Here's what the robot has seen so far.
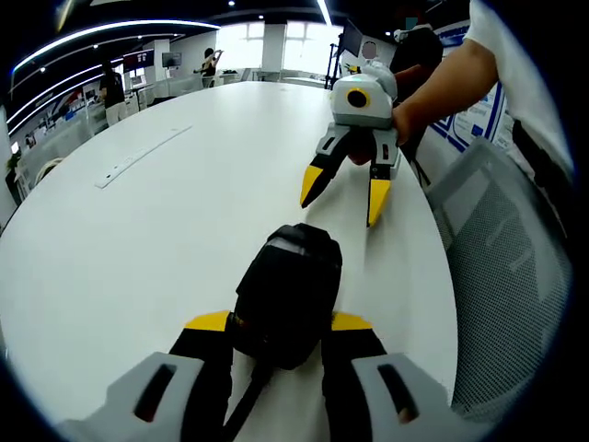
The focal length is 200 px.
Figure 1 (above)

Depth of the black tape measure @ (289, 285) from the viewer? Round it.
The distance from the camera to the black tape measure @ (289, 285) comes out to 0.08 metres.

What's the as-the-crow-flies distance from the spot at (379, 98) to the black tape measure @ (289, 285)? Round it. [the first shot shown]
The actual distance between the spot at (379, 98) and the black tape measure @ (289, 285) is close to 0.21 metres.

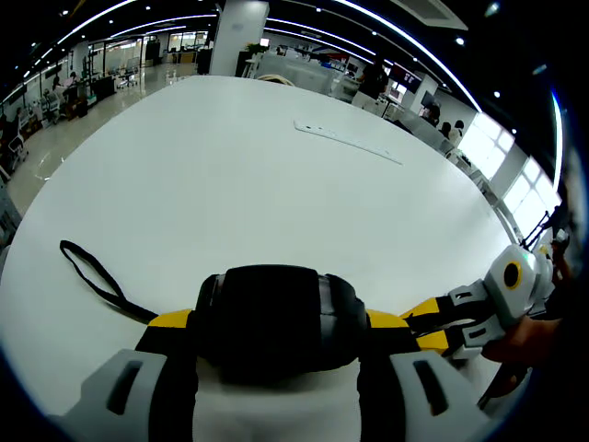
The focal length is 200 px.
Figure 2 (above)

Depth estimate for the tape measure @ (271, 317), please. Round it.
In camera coordinates, the tape measure @ (271, 317) has a depth of 0.06 metres.

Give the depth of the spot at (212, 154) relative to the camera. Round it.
The depth of the spot at (212, 154) is 0.24 metres.

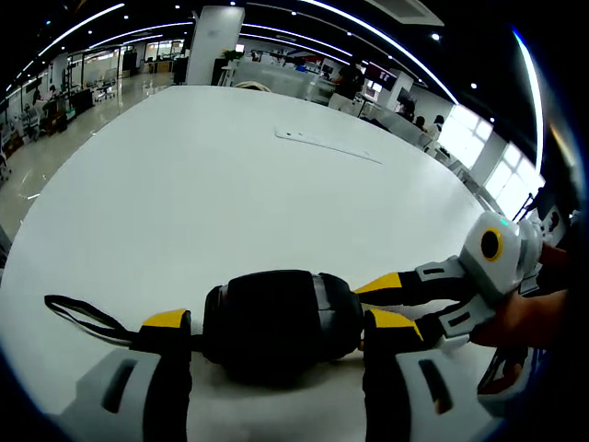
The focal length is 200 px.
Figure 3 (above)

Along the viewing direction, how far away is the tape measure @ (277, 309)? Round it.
The scene depth at the tape measure @ (277, 309) is 0.07 metres.

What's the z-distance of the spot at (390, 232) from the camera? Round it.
The spot at (390, 232) is at a depth of 0.27 metres.

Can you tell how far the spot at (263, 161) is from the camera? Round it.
The camera is separated from the spot at (263, 161) by 0.29 metres.

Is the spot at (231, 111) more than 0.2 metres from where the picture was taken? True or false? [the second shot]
true

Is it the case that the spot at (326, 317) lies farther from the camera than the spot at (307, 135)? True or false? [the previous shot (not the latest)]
false

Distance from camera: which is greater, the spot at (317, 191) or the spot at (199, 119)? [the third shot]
Of the spot at (317, 191) and the spot at (199, 119), the one with the larger depth is the spot at (199, 119).

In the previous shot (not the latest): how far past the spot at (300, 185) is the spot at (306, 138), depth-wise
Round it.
The depth gap between the spot at (300, 185) and the farther spot at (306, 138) is 0.10 metres.

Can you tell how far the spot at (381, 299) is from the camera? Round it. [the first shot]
The spot at (381, 299) appears at a camera distance of 0.16 metres.

